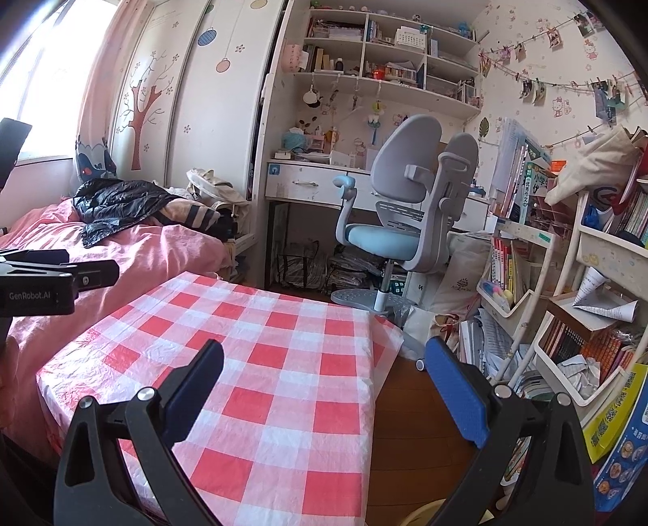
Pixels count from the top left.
Length of the straight line joining the spot at column 405, row 107 and the wooden floor located at column 413, row 413, in cm? Answer: 183.2 cm
is there a pink bed here
(yes/no) Answer: yes
Point to a white book rack, then give the depth in cm. Answer: column 523, row 308, 55.5 cm
depth of the spot at column 258, row 115
Give it in cm. Answer: 107.3 cm
